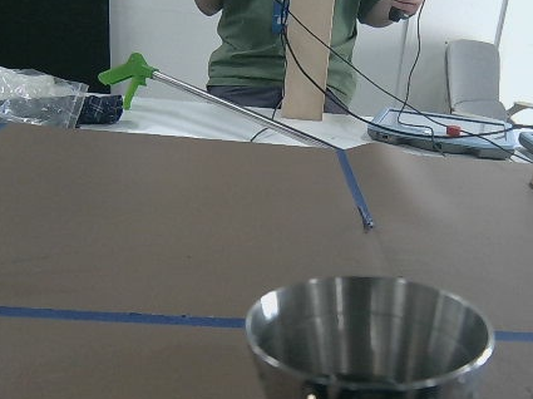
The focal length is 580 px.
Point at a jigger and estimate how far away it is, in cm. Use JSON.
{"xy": [369, 361], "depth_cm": 21.2}
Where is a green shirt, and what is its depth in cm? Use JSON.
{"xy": [250, 57], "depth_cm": 157.1}
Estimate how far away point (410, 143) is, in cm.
117.2
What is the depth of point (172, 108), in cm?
129.5
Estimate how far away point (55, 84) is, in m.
0.936
